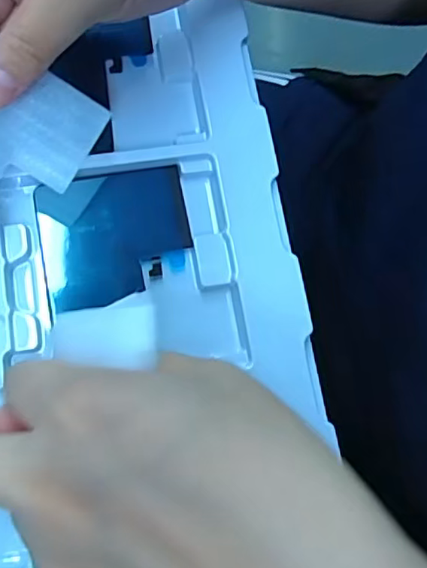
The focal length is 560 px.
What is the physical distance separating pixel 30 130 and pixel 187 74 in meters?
0.09

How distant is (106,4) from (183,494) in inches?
6.13

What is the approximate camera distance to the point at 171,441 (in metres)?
0.15

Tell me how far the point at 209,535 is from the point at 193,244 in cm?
13.3

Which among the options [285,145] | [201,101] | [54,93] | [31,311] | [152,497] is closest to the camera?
[152,497]

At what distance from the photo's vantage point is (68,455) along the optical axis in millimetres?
153

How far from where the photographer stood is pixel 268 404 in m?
0.17

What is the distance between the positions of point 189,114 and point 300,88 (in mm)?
251

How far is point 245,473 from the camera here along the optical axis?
5.76 inches

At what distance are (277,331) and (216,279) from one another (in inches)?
1.31

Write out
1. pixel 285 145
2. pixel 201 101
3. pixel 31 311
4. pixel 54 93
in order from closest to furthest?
pixel 54 93
pixel 31 311
pixel 201 101
pixel 285 145

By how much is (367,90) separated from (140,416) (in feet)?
1.23

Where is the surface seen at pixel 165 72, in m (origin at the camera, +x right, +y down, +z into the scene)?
(-0.024, -0.102, 0.263)

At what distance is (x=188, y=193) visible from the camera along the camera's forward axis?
0.26 metres

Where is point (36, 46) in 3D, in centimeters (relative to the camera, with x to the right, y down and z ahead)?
(-6.2, -8.3, 18.4)

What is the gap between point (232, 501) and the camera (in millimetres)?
143

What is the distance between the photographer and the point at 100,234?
0.24 meters

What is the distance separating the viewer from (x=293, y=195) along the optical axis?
0.43 metres

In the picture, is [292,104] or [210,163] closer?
[210,163]

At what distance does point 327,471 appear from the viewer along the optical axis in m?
0.16

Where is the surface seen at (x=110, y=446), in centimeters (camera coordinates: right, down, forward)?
(-2.8, 4.3, 15.0)

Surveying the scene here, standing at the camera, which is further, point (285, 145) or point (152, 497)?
point (285, 145)

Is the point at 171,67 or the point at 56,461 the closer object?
the point at 56,461
